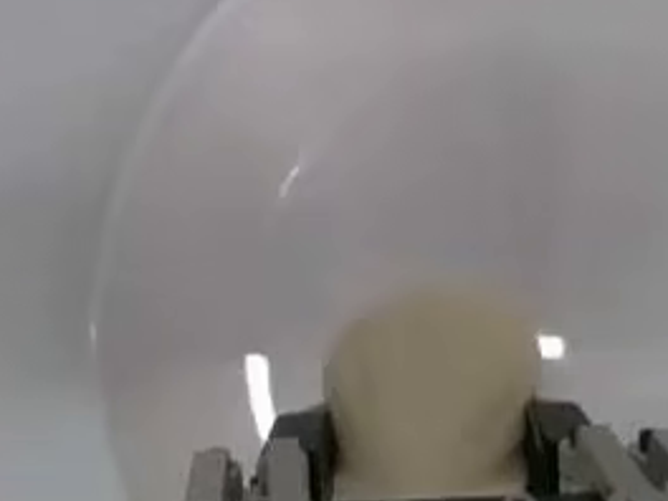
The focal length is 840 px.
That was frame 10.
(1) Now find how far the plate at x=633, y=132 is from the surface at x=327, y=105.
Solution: 0.102 m.
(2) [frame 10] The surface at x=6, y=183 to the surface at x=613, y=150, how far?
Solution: 0.199 m.
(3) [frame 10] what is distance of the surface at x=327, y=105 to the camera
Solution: 0.265 m.
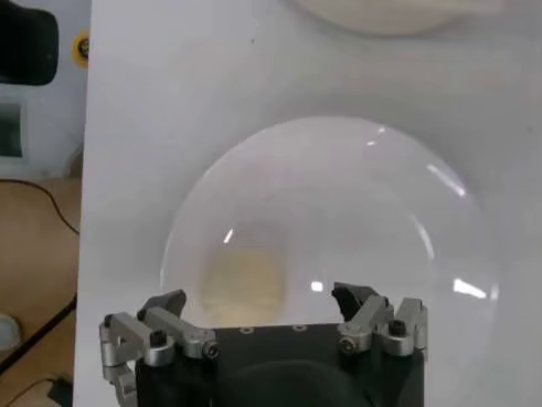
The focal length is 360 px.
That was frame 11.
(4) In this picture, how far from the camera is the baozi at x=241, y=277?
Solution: 0.341 m.
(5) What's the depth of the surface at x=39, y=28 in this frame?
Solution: 0.757 m.
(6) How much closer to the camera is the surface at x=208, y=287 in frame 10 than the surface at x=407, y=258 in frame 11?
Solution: 0.096 m.
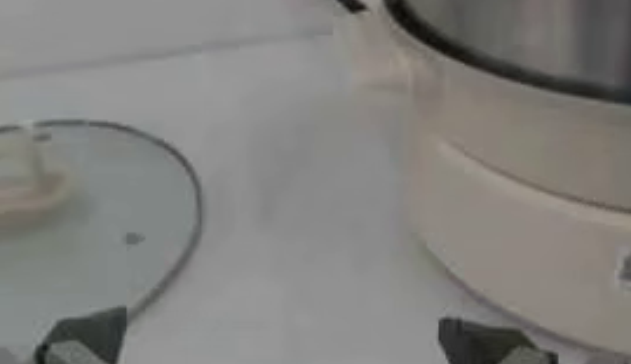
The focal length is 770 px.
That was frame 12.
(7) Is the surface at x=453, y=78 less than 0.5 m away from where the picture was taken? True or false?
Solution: True.
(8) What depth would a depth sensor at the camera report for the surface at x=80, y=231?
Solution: 0.489 m.
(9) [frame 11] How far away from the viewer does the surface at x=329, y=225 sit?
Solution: 0.355 m.
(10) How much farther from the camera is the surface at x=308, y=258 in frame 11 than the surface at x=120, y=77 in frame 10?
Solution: 0.079 m.
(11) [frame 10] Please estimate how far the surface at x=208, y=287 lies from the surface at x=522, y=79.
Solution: 0.121 m.
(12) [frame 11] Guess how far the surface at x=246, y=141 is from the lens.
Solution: 0.333 m.
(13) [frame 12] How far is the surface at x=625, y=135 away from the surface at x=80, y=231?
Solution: 0.326 m.
